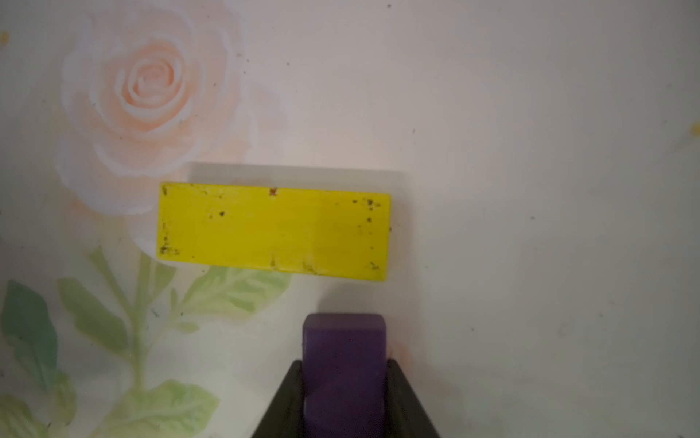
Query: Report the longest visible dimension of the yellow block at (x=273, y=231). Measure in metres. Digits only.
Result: 0.088
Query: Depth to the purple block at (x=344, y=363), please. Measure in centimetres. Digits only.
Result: 8.5
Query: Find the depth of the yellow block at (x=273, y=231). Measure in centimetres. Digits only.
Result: 8.9
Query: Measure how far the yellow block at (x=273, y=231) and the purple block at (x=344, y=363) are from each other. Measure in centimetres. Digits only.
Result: 5.0
